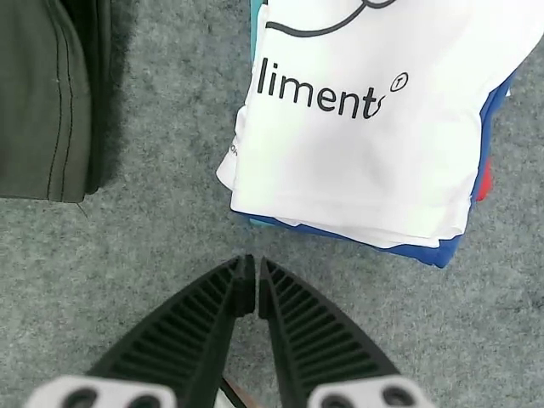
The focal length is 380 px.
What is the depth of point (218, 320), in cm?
10.1
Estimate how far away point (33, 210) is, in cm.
24.7
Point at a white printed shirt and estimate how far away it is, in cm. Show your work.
Pixel: (374, 119)
Edges: (251, 73), (490, 133)
Apparent span = sqrt((490 - 251)^2 + (133 - 73)^2) = 246 px
True span: about 13.5 cm
Depth = focal length * true span / apparent span = 380 * 13.5 / 246 = 20.9 cm
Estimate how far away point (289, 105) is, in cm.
20.4
